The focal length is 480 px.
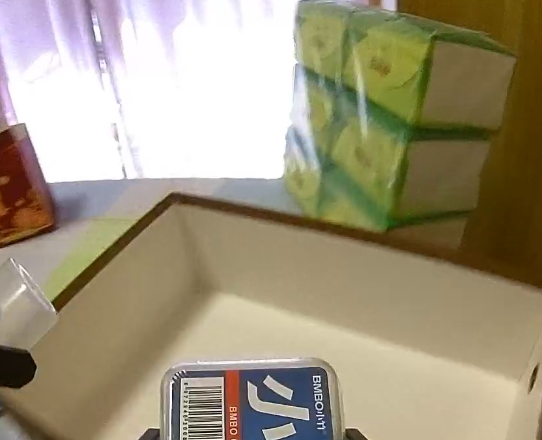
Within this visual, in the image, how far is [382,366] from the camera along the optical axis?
39.4cm

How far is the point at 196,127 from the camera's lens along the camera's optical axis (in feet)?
5.08

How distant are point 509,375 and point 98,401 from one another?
353 mm

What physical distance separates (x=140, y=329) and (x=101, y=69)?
1239mm

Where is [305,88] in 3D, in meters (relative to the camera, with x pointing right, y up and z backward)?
(0.039, 0.153, -0.551)

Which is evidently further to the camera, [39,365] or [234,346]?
[234,346]

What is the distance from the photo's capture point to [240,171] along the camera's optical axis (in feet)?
5.24

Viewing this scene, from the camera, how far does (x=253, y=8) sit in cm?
131.0

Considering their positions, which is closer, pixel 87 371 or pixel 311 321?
pixel 87 371

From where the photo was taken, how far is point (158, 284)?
443mm

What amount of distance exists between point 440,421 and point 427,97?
253 millimetres

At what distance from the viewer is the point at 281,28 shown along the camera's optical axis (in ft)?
4.35

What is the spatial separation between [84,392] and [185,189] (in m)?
0.36

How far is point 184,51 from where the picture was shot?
1.42 meters

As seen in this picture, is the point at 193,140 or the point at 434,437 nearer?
the point at 434,437

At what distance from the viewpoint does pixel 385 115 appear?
405mm

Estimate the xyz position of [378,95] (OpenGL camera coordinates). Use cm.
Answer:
(9.3, 11.2, -41.3)

